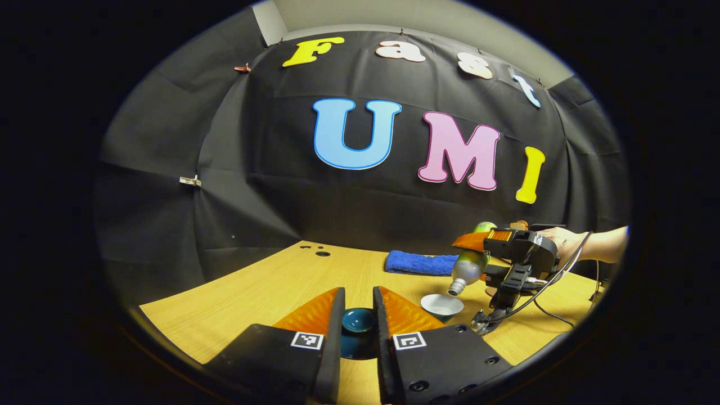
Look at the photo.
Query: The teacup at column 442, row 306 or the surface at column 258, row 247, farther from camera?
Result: the surface at column 258, row 247
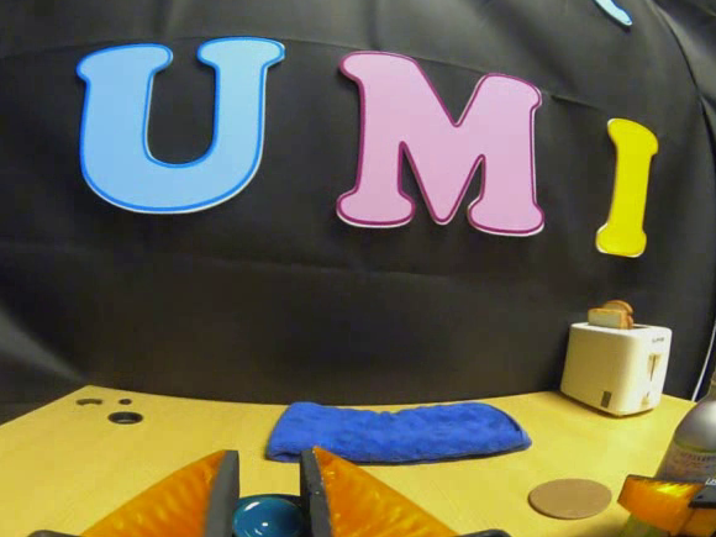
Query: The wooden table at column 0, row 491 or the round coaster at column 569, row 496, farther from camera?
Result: the round coaster
